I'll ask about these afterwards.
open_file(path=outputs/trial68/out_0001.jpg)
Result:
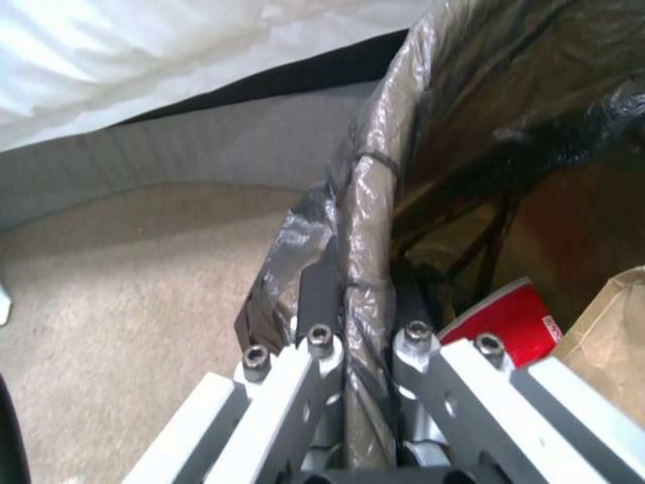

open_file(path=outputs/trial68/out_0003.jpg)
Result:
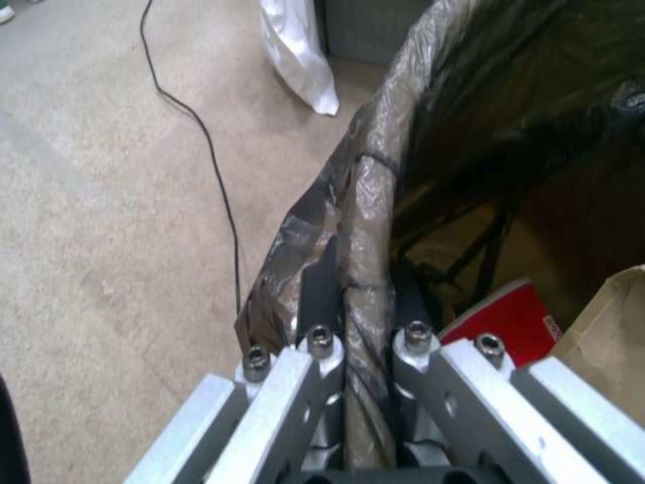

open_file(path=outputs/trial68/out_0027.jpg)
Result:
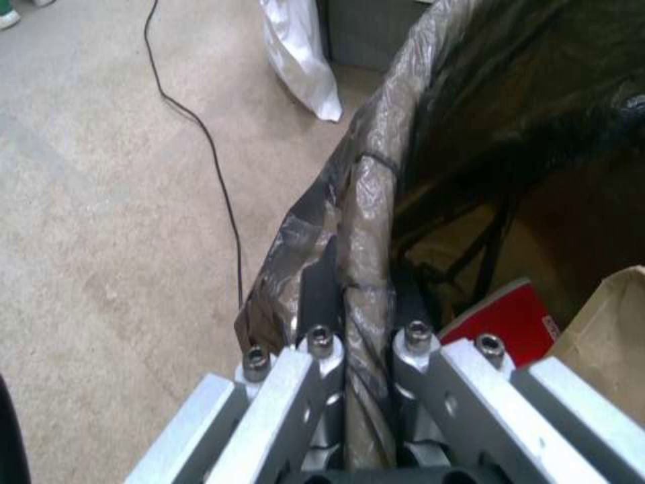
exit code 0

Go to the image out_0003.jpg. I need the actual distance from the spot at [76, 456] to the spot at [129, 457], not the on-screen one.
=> 7.9 cm
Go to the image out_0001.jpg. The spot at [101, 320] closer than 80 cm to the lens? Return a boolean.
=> true
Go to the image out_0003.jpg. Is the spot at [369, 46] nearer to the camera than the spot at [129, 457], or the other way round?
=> the spot at [129, 457]
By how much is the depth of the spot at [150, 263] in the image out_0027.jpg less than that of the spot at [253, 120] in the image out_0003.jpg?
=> 18.1 cm
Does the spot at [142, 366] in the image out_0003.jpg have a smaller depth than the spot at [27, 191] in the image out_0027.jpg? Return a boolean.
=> true
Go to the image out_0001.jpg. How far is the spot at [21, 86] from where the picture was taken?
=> 41.1 cm
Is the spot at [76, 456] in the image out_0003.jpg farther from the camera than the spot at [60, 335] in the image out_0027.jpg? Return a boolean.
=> false
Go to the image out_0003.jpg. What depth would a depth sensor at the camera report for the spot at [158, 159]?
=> 76.7 cm
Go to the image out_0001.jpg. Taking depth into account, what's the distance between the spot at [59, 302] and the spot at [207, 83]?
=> 45.3 cm
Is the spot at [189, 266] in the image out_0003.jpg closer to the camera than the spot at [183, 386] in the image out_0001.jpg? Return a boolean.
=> false
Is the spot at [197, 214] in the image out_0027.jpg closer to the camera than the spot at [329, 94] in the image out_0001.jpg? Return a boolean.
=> false
